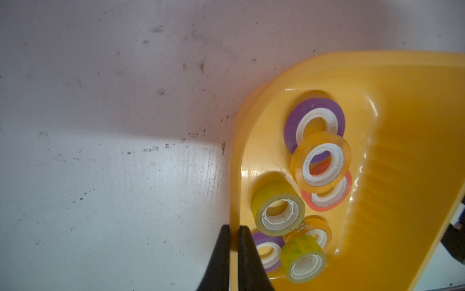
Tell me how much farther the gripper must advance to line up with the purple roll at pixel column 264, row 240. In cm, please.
4.9 centimetres
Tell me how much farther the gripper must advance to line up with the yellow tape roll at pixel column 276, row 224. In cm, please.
4.8 centimetres
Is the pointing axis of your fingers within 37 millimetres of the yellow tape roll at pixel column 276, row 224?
nope
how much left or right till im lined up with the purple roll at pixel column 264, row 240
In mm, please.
33 millimetres right
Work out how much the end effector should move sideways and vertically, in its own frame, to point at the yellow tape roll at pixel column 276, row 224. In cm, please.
4.4 centimetres right, 5.3 centimetres down
